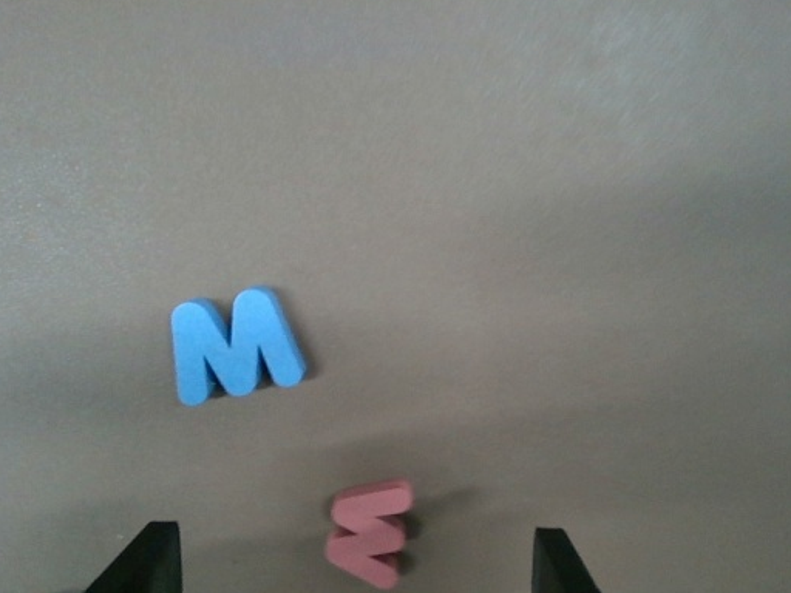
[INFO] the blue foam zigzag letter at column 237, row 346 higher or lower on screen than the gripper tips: higher
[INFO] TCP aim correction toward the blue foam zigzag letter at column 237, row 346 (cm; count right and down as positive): [-3.6, -5.6]
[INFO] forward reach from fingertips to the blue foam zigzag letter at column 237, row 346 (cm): 1.7
